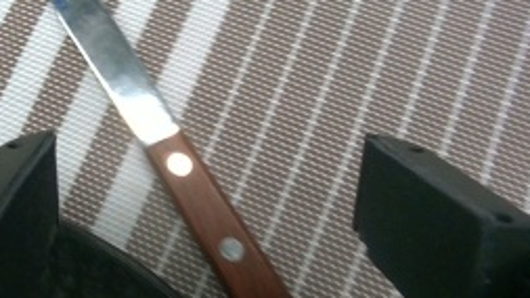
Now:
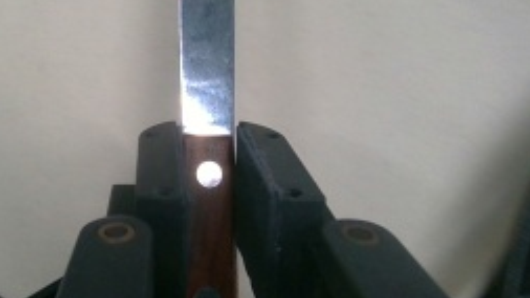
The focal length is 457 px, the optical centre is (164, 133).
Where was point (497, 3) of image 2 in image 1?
out of view
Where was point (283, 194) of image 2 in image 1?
on the gripper
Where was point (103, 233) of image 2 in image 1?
on the gripper
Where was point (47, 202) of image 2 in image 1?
out of view
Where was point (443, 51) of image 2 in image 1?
out of view
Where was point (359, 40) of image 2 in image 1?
out of view
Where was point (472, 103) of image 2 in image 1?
out of view
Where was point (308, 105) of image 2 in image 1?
out of view
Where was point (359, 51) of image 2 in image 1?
out of view
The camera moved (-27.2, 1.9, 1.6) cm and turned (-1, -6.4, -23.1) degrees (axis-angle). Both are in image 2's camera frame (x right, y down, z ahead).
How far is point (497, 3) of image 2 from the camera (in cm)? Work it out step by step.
Match in image 1: out of view, so can't triangulate
Depth ~ 14.5 cm
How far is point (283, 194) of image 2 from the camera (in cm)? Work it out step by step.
Match in image 1: it moves with the camera, so can't triangulate
Depth ~ 7.2 cm
